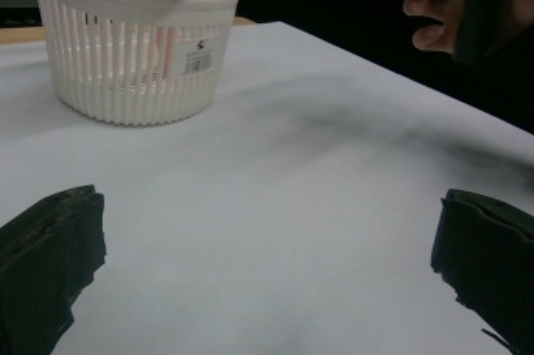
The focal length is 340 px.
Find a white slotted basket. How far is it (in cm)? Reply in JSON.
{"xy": [137, 50], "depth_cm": 23.2}
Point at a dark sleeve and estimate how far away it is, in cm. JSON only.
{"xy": [525, 66], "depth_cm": 29.0}
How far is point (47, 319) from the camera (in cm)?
6.5
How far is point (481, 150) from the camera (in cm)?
40.1
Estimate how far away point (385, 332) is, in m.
0.183
